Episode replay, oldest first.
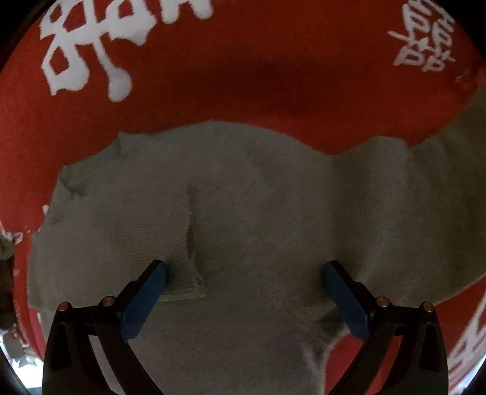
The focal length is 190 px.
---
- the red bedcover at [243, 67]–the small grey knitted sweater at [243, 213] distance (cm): 12.2
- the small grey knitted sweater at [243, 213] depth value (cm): 14.2
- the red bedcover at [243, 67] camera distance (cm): 12.4
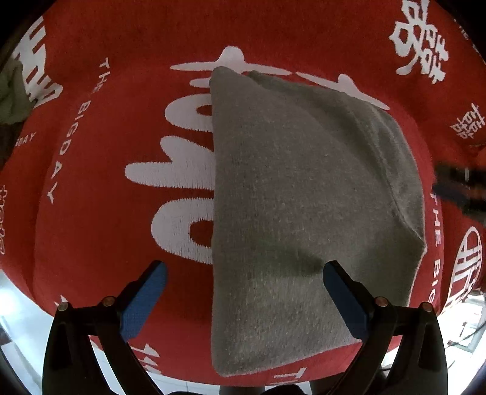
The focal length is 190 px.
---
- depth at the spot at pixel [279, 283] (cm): 11.4
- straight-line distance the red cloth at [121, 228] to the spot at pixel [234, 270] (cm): 13.5
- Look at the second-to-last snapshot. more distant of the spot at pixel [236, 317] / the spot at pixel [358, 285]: spot at pixel [236, 317]
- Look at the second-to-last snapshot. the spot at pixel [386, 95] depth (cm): 13.6
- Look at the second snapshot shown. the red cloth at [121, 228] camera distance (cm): 16.7
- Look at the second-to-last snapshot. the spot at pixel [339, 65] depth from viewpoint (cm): 12.6
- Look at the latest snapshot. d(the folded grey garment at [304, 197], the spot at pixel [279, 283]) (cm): 6.3
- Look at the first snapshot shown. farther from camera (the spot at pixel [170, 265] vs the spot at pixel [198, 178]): spot at pixel [198, 178]
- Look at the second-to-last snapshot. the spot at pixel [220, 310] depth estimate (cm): 11.8
